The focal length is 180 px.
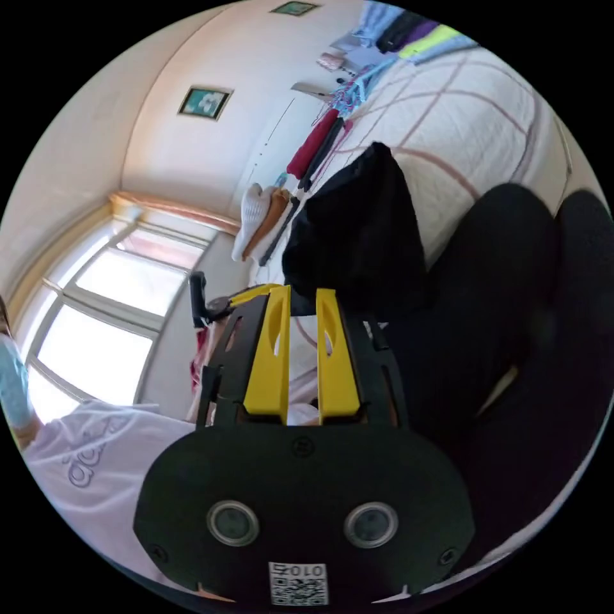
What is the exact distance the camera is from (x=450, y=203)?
5.81 inches

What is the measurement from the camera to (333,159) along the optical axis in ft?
1.43

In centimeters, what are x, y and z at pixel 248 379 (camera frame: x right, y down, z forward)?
(-2.4, 2.7, 6.8)

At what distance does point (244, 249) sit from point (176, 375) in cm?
85.7

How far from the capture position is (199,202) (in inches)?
70.19

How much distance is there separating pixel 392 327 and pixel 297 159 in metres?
0.69

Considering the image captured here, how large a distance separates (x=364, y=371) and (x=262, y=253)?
2.705ft

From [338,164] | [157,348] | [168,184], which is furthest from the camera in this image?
[168,184]

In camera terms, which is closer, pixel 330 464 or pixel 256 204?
pixel 330 464

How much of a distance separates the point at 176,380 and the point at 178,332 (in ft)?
1.17

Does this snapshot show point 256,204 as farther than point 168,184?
No

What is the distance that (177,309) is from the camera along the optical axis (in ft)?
3.80

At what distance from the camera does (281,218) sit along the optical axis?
0.68m

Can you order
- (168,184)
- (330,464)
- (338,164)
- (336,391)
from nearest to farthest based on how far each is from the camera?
(330,464) → (336,391) → (338,164) → (168,184)

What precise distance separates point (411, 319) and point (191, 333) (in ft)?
4.35

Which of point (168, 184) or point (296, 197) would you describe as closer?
point (296, 197)

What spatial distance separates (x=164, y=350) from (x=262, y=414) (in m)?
1.29

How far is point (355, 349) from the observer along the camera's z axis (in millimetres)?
81

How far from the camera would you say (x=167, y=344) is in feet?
3.20

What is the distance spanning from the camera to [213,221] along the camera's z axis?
1791mm

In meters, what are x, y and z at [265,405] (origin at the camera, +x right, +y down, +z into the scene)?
(-0.016, 0.034, 0.061)

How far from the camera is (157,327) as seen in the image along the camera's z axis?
107.8 centimetres

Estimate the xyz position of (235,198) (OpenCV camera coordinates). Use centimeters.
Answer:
(-91.0, -146.2, 189.0)
